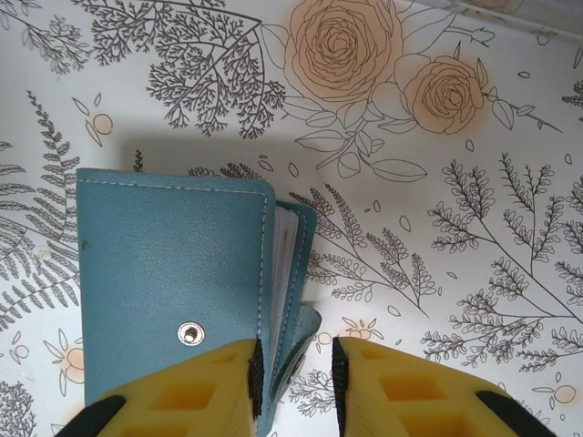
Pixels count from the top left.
<question>Report the point-to-point distance between the card holder at 173,273 and the spot at 531,330. Give it in centimeters.</question>
<answer>14.5 cm</answer>
<question>From where this photo was taken, how far away is the spot at 112,167? Give it in centimeters.</question>
<answer>13.3 cm</answer>
<question>Does the card holder at 173,273 appear closer to the camera than the spot at 531,330 in this picture?</question>
<answer>Yes</answer>
